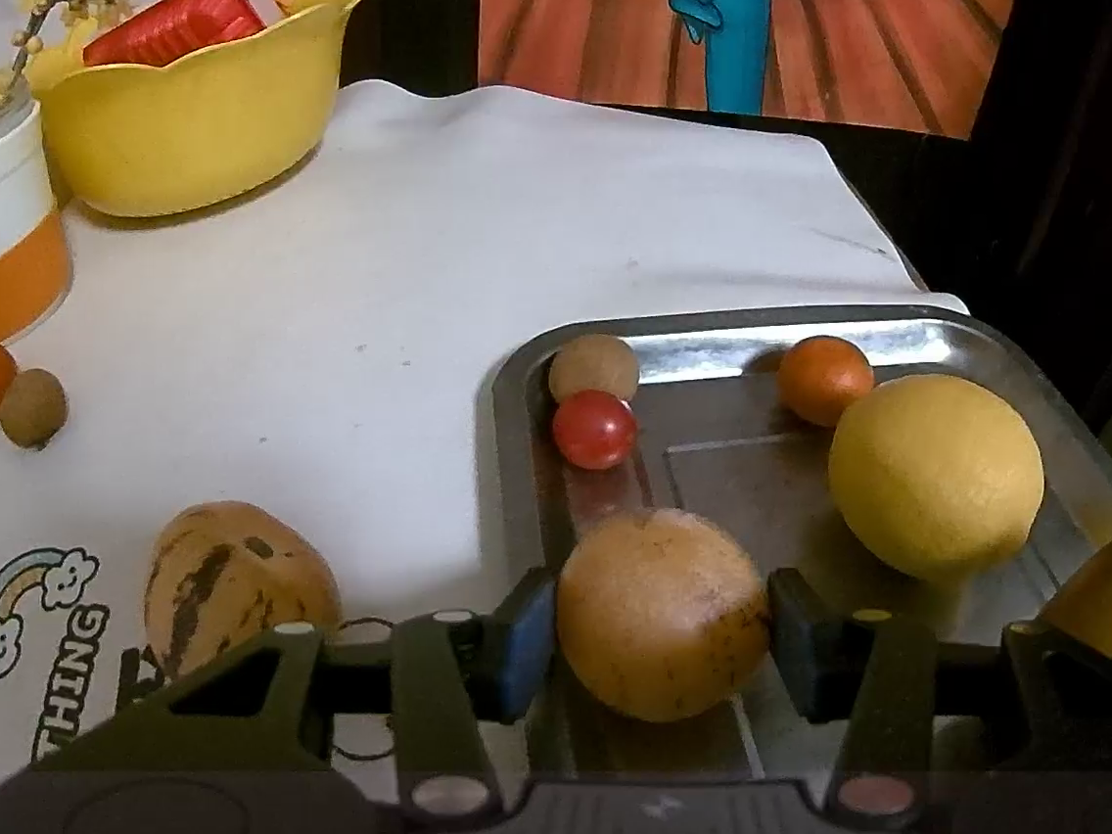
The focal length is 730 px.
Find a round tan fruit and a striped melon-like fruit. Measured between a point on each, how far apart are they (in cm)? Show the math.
Round tan fruit: pixel (665, 616), depth ≈ 13.3 cm
Striped melon-like fruit: pixel (229, 571), depth ≈ 12.9 cm
Offset across the image ≈ 9.1 cm
Depth offset = 13.3 - 12.9 = 0.4 cm
Straight-line distance = √(offset across the image² + depth offset²) = √(9.1² + 0.4²) = 9.1 cm
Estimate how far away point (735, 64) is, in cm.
71.1
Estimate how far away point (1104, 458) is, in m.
0.225
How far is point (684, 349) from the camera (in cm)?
26.2
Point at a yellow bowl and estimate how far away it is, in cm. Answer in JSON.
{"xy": [203, 129], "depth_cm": 26.9}
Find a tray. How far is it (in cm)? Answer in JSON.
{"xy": [718, 452], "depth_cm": 23.5}
